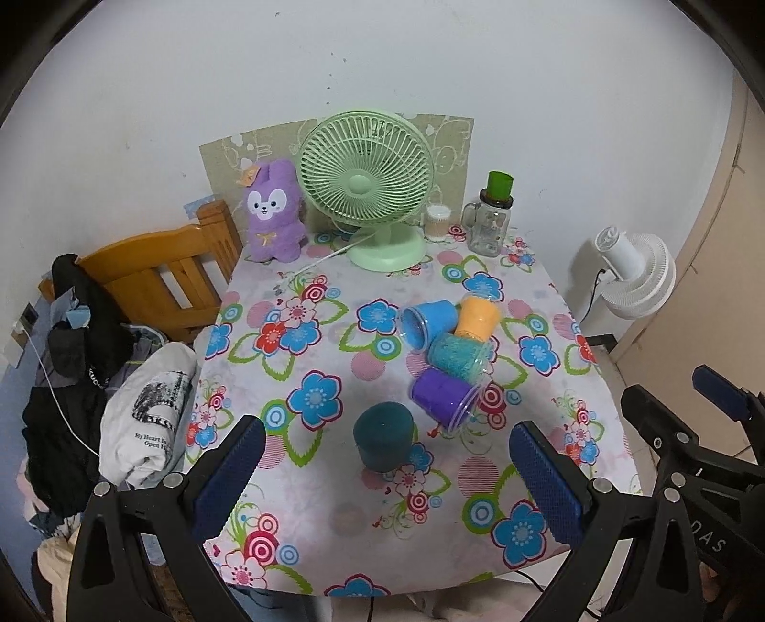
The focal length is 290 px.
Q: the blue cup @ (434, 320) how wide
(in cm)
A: 5.8 centimeters
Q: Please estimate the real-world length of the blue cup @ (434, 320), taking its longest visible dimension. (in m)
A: 0.100 meters
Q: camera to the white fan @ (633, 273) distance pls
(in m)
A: 0.604 meters
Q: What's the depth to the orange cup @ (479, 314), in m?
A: 0.436 meters
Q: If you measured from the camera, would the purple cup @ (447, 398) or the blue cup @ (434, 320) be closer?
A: The purple cup
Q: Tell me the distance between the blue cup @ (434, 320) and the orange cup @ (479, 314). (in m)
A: 0.073 meters
